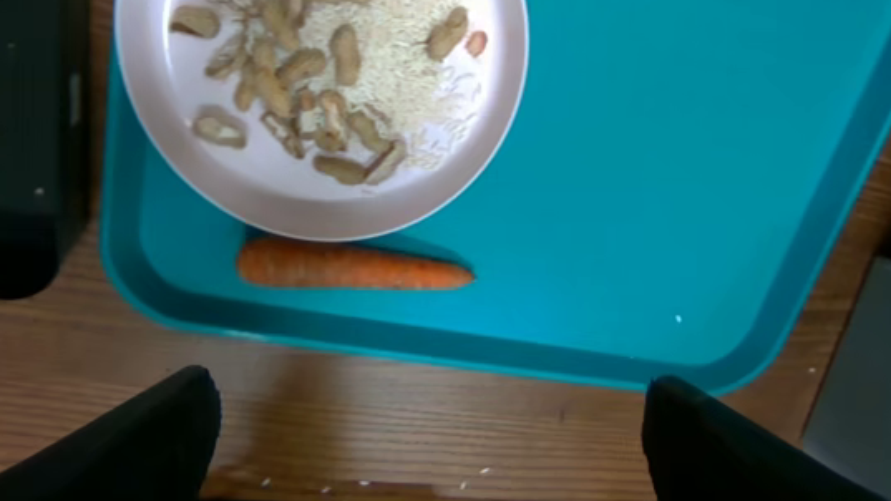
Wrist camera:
If the orange carrot were dragged vertically to the bottom of the photo, would the bottom-left quarter contain it? Answer in JSON.
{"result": "yes"}
To hold on to the white bowl at (262, 186) for as long as possible while panning, which way should the camera go, left or right? Answer in JSON.
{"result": "left"}
Seen through the back of a slide of this image, which side holds the orange carrot, right or left? Answer in JSON.
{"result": "right"}
